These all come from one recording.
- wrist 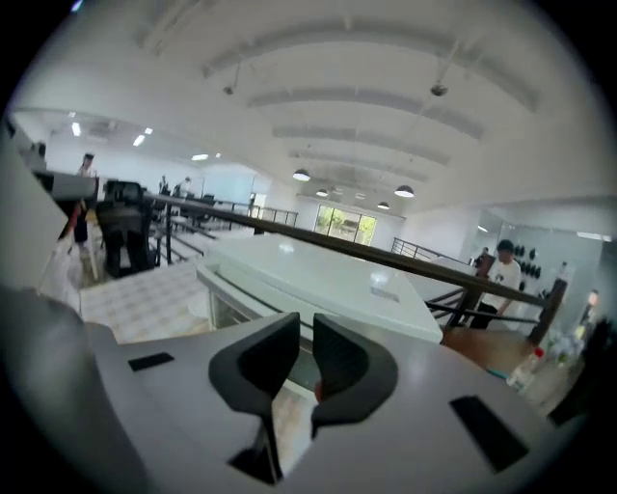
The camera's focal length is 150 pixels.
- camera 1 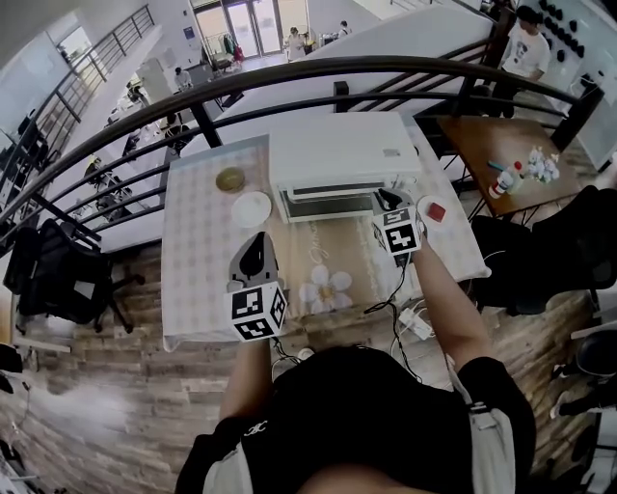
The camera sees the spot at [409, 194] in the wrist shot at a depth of 10.7 ft.
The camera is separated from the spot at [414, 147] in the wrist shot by 9.7 ft.
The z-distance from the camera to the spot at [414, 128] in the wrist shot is 7.7 ft.
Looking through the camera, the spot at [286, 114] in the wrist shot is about 10.3 ft away.
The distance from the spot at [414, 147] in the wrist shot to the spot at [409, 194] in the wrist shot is 4.4 ft.
